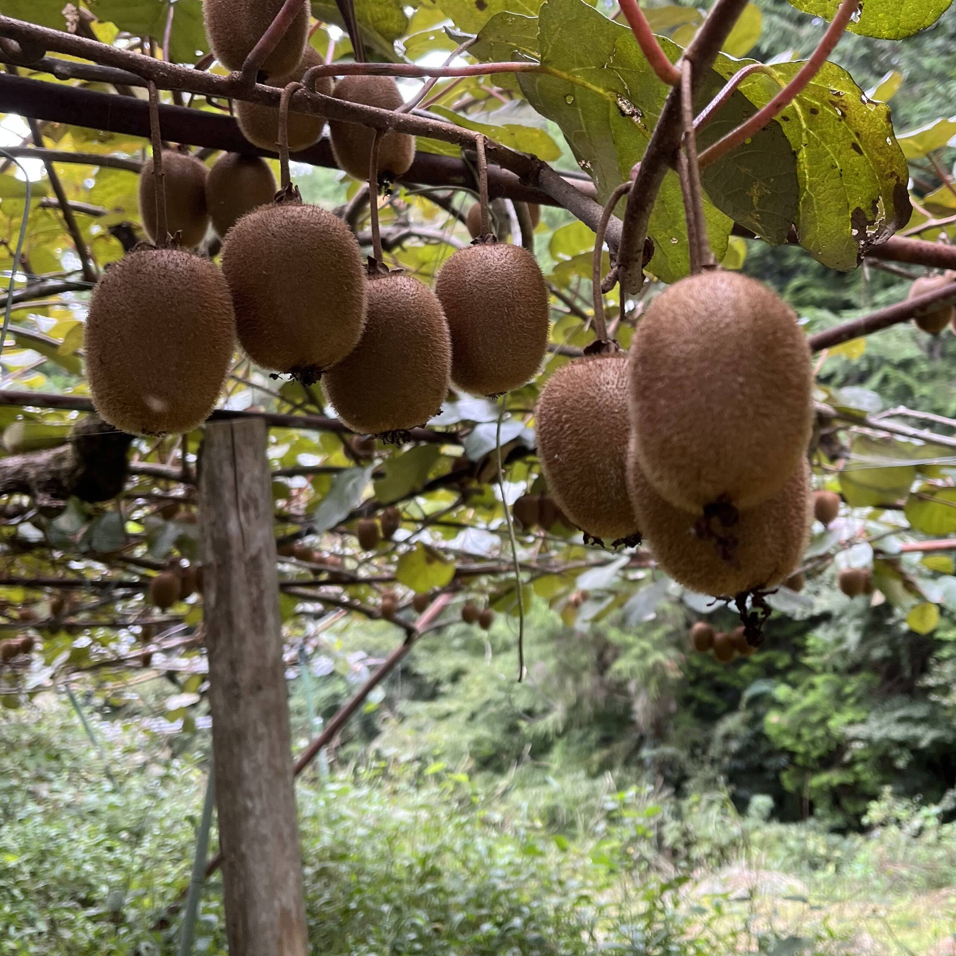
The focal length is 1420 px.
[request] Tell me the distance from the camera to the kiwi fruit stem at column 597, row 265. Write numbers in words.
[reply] Four hundred eighty-two millimetres.
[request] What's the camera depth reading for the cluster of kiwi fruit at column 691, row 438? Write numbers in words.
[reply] Three hundred seventy-two millimetres.
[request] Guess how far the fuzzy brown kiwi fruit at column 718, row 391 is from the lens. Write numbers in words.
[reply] Three hundred seventy-three millimetres.
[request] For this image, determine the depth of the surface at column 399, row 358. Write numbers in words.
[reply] Five hundred fifty-three millimetres.
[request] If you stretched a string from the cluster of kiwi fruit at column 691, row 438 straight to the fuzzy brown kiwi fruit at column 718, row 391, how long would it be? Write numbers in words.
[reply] Fourteen millimetres.
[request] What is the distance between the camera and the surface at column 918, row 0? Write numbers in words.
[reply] Four hundred ninety-five millimetres.
